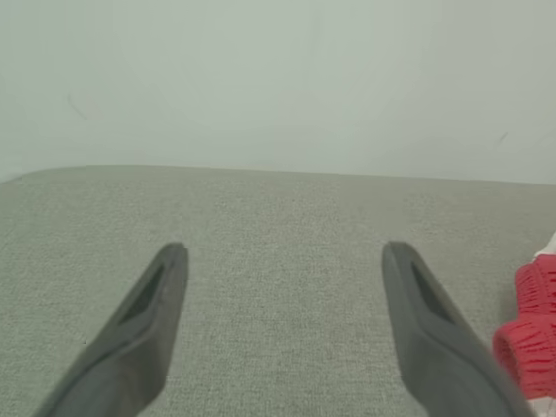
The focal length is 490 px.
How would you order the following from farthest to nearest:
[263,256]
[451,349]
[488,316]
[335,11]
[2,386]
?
1. [335,11]
2. [263,256]
3. [488,316]
4. [2,386]
5. [451,349]

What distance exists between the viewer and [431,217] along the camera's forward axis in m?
0.401

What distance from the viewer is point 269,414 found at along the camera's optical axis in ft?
0.753

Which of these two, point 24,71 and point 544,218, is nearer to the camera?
point 544,218

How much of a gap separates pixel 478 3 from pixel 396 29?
0.101m

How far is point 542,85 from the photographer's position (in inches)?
25.08

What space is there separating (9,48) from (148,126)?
200 mm

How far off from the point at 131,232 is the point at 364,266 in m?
0.181

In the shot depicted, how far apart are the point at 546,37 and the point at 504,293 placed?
0.452 metres

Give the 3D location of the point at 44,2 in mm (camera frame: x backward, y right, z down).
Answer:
(-615, -289, -256)

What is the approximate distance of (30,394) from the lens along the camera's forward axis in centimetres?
23.7

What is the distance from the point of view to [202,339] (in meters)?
0.269

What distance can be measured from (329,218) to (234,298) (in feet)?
0.417

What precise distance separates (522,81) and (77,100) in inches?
23.13

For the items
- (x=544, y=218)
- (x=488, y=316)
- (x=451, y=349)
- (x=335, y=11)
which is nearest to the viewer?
(x=451, y=349)

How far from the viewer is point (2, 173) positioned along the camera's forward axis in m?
0.704

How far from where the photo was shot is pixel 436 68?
63.3 centimetres

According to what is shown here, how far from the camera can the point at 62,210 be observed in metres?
0.421

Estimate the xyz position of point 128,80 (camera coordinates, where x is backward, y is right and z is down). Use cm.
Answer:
(-65.0, -19.5, -16.8)

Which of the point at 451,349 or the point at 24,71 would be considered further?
the point at 24,71

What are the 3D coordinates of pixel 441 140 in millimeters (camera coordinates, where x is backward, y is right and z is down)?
(-669, 225, -93)

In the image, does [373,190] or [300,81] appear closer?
[373,190]

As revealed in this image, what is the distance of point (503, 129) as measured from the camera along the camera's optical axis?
0.661 m
